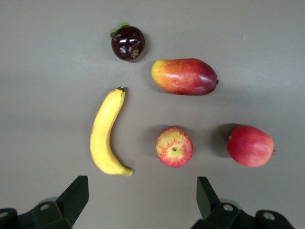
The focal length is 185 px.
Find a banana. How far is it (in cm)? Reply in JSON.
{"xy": [107, 134], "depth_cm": 36.9}
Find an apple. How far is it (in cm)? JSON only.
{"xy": [174, 147], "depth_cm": 33.7}
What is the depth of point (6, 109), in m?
0.402
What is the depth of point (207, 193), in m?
0.123
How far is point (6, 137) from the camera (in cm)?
41.4
